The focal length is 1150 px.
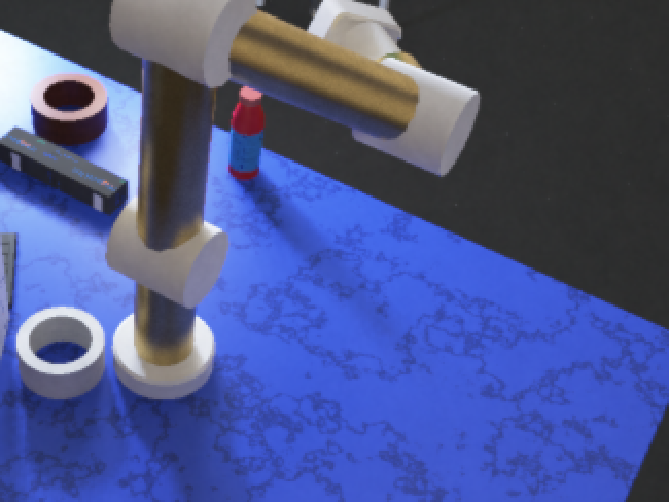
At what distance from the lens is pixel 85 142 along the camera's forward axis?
1.673 meters

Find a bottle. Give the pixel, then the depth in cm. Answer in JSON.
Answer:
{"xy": [245, 134], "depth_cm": 160.2}

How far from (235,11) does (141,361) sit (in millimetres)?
495

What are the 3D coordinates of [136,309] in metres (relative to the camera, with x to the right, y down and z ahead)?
(-0.229, 0.068, 1.317)

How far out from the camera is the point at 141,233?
1224 mm

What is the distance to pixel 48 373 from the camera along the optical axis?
1.313 metres

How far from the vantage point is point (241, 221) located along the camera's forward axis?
1601 mm

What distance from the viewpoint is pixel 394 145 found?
4.017 feet

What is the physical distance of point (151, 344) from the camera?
52.55 inches

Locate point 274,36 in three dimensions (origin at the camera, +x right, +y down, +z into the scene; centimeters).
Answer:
(-5.7, -20.4, 109.1)

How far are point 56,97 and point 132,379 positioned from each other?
1.828 feet

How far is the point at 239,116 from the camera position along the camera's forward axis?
5.215 feet

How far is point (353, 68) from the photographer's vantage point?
1.149 m
